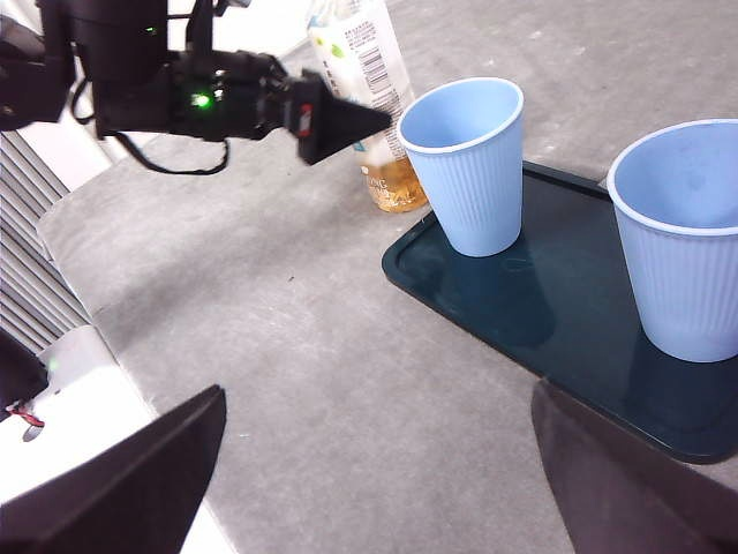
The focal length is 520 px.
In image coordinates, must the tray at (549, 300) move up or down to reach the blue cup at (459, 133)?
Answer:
up
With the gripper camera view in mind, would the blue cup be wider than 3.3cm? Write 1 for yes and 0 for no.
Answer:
1
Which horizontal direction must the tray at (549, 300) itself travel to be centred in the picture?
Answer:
left
